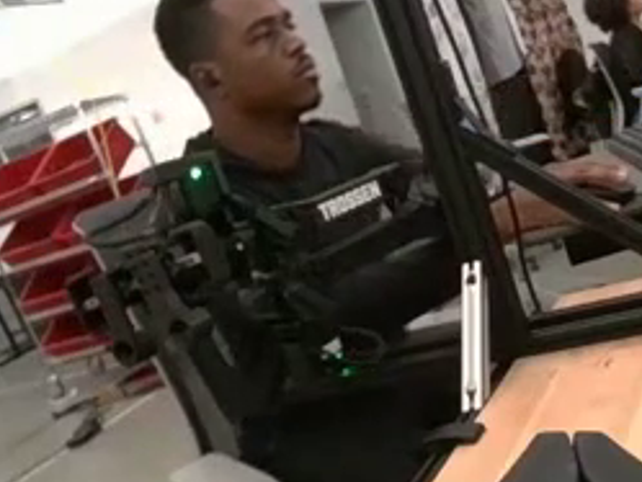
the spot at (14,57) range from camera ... 573.1 centimetres
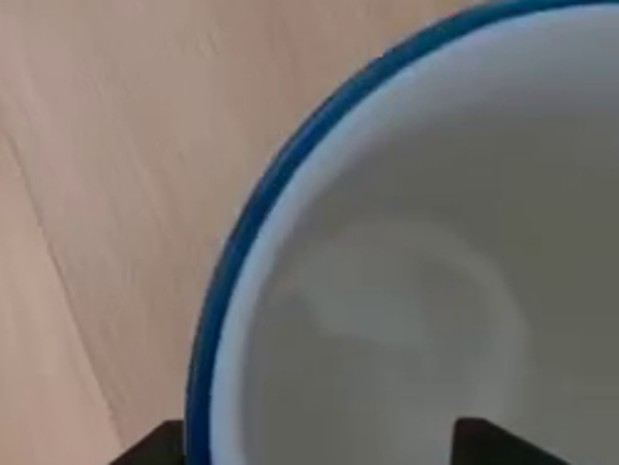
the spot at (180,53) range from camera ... 18.3 centimetres
